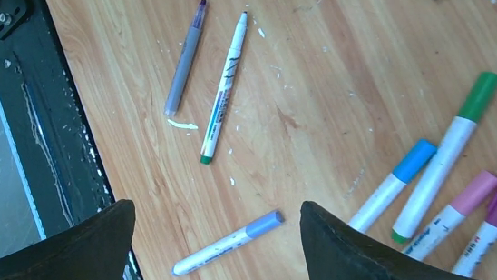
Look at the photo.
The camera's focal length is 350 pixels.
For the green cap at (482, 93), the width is 0.012 m.
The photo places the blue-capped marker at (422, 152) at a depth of 0.233 m.
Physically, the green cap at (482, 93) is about 0.030 m in length.
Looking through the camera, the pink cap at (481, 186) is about 0.219 m away.
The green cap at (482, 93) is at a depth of 0.215 m.
